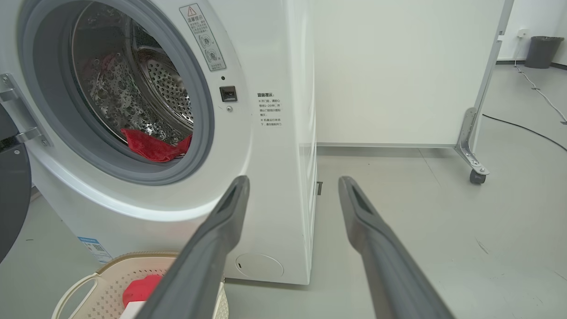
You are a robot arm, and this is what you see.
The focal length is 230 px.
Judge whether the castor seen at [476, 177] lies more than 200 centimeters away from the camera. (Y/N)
N
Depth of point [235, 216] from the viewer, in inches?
About 3.2 inches
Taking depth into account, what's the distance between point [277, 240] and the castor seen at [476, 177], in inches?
About 29.5 inches
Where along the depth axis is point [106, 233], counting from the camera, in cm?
About 49.5 centimeters
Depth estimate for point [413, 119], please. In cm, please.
About 84.6 centimeters
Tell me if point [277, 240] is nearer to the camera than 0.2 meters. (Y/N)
N
